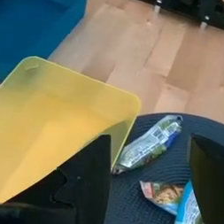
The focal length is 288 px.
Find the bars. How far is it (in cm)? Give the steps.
Pixel: (148, 145)
Edges: (140, 136), (156, 157)
Apparent span = √((156 − 140)² + (157 − 136)²) = 26 px
Actual span ≈ 3.7 cm
Depth = focal length × actual span ÷ apparent span = 288 × 3.7 ÷ 26 = 41.0 cm
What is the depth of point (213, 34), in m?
0.61
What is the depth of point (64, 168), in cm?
7.5
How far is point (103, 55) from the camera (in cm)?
53.7
